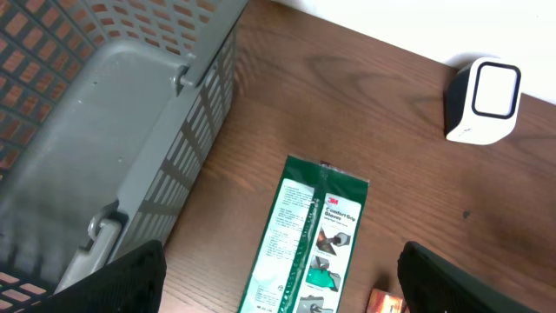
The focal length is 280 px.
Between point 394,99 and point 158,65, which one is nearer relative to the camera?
point 158,65

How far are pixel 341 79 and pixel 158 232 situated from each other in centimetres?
38.5

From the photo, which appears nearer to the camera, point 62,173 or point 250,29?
point 62,173

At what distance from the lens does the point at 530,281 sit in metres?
0.443

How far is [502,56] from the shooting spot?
1.560 feet

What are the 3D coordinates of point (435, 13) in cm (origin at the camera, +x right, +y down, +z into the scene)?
(24.9, -22.9, 44.8)

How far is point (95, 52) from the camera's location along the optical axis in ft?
1.447

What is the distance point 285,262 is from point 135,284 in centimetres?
35.2

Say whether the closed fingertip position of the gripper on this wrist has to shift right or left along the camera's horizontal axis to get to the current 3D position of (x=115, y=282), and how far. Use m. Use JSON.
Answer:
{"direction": "left", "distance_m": 0.041}

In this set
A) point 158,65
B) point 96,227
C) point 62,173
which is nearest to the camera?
point 96,227

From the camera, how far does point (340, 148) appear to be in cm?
47.3

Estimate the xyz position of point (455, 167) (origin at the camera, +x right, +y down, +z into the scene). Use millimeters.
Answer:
(302, 18, 482)

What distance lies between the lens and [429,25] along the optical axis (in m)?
0.471

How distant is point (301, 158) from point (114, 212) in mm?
327

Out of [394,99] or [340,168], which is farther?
[394,99]

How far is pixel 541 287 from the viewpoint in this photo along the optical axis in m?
0.442

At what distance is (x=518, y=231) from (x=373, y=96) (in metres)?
0.327

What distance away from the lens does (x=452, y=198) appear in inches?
18.40

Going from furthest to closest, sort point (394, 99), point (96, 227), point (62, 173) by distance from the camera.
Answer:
point (394, 99) > point (62, 173) > point (96, 227)

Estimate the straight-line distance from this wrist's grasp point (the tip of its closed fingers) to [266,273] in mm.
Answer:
336

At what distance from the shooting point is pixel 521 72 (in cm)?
43.9

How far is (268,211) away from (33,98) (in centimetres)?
35.7

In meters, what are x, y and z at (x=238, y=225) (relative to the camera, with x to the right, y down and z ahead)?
(-0.063, 0.104, 0.426)

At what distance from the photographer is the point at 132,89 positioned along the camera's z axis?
444 millimetres

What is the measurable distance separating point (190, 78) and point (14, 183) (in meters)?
0.381

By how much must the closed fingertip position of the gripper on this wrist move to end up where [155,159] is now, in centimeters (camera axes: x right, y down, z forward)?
(-7.7, -3.2, 8.3)

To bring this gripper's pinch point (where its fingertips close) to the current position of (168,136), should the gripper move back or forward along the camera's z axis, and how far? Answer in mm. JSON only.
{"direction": "forward", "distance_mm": 89}
